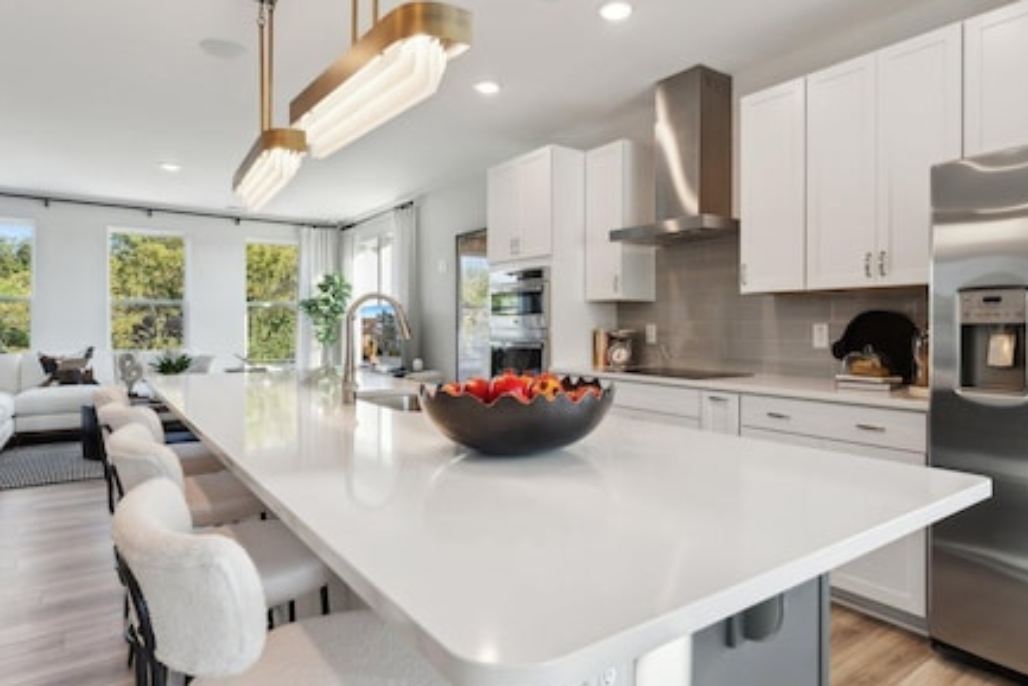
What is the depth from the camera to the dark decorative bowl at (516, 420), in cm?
134.1
